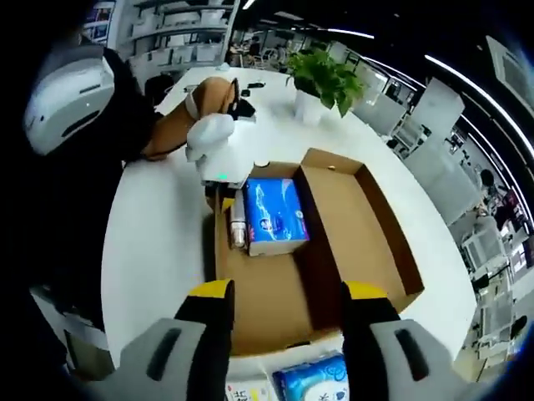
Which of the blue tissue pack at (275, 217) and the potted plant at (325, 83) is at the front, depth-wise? The blue tissue pack
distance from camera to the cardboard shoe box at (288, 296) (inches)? 10.4 inches
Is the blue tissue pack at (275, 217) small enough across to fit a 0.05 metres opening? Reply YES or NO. NO
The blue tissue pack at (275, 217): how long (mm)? 141 millimetres
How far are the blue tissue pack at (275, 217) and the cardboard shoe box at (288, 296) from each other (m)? 0.135 metres
